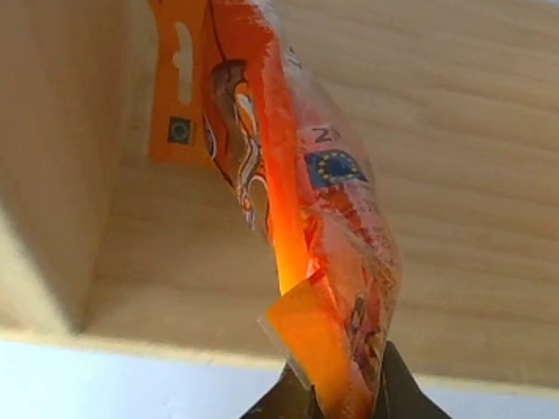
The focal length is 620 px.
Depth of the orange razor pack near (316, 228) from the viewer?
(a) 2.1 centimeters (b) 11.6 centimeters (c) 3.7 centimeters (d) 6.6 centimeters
b
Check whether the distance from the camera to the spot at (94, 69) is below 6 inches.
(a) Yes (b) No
b
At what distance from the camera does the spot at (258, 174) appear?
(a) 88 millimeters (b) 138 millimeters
b
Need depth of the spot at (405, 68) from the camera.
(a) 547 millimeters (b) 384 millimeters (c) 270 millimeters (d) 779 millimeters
c
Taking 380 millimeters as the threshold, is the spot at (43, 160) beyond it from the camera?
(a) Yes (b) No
b
